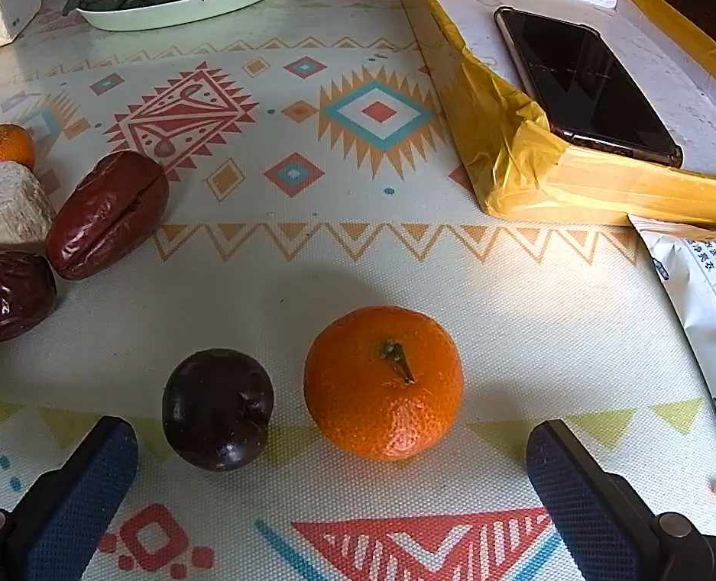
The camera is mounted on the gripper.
**Compute the depth of the spot at pixel column 617, row 548 in camera coordinates.**
0.064 m.

**Let me check the distance from the spot at pixel column 613, row 111 to the spot at pixel column 118, row 455.**
0.241 m.

**Can you tell how much farther the camera is from the spot at pixel column 613, row 111 than from the spot at pixel column 277, row 510?**
0.090 m.

**How far is the spot at pixel column 707, row 463 away from the spot at pixel column 277, row 510?**
0.128 m.

**how far apart the spot at pixel column 564, row 70 and the spot at pixel column 147, row 498**
0.263 m.

